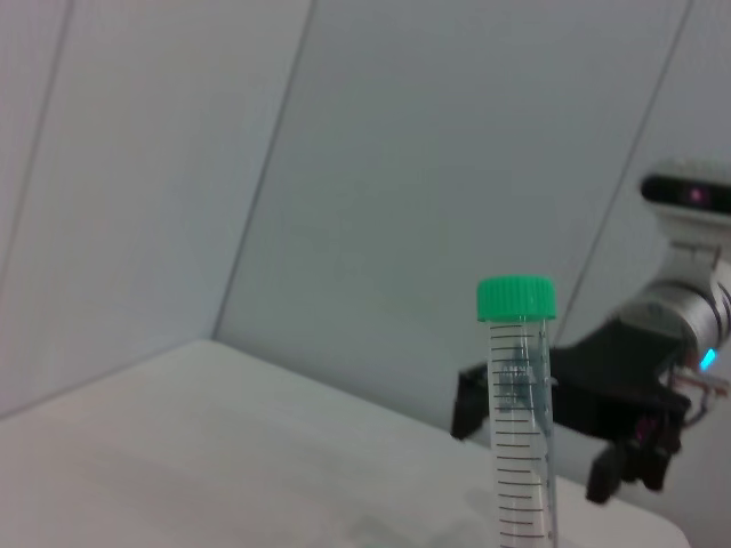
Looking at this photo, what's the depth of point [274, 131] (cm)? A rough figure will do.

82 cm

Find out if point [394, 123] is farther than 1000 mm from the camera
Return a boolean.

false

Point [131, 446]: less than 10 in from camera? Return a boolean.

false

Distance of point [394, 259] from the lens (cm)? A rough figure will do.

81 cm

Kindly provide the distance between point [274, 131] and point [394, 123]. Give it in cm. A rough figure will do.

14 cm

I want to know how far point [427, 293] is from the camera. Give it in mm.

802 mm

